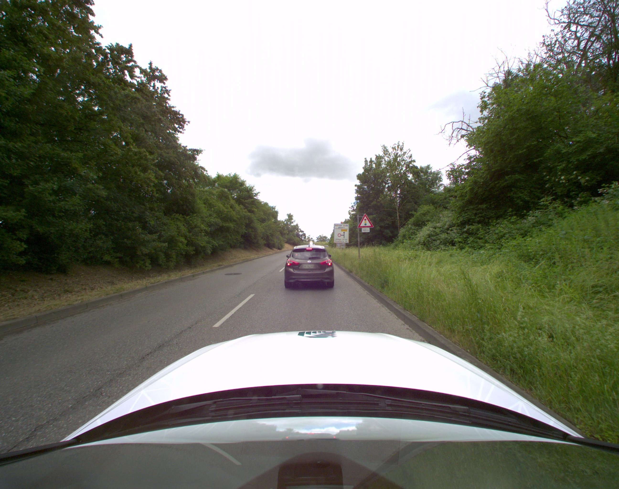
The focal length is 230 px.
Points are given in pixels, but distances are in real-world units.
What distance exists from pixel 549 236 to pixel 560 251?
65 centimetres

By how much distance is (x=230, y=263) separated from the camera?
16183 millimetres

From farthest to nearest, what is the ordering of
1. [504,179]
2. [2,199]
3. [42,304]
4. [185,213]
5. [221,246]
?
[221,246] > [185,213] > [504,179] > [2,199] > [42,304]

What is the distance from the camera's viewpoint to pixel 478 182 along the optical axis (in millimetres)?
13796

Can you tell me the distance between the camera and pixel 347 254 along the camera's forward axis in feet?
52.1

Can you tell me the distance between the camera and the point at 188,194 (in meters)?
15.5

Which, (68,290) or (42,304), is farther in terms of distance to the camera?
(68,290)

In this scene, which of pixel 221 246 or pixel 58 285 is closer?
pixel 58 285

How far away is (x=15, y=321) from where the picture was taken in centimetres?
432

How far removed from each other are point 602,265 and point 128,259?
13.9 meters

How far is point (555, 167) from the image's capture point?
10.6 meters

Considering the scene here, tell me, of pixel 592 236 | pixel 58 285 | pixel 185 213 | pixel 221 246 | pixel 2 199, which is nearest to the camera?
pixel 592 236

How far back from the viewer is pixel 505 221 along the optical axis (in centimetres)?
1163

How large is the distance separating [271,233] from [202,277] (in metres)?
25.6

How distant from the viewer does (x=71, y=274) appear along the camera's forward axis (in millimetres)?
7494

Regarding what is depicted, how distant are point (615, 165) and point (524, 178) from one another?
9.77 ft

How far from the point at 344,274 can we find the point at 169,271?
8.65 meters

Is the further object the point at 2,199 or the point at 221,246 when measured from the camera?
the point at 221,246

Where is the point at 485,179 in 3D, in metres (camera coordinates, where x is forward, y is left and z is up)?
(13.31, -9.86, 3.62)

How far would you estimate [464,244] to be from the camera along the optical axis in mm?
14133

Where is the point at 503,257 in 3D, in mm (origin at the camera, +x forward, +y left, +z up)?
(6599, -5413, -412)

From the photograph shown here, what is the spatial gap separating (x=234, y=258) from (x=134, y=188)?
37.6 feet

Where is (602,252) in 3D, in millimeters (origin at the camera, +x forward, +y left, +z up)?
(4391, -5466, -184)
